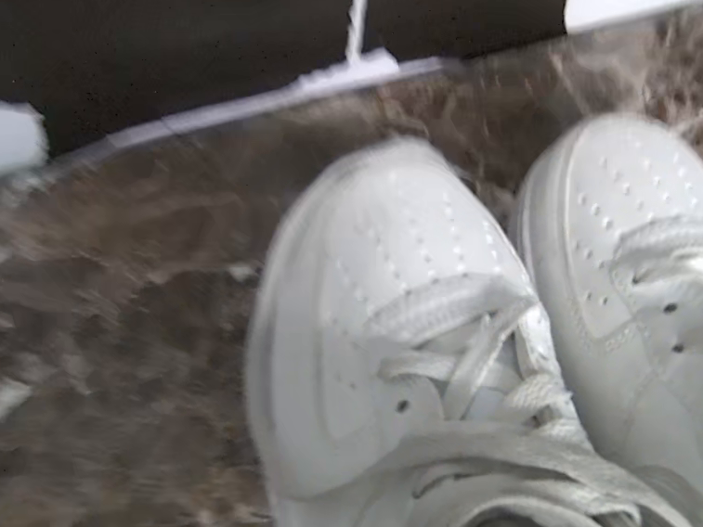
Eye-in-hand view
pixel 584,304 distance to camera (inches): 7.8
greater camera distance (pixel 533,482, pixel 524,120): pixel 524,120
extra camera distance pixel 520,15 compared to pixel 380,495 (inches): 7.3
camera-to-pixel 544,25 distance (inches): 13.2
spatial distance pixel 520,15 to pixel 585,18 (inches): 1.7
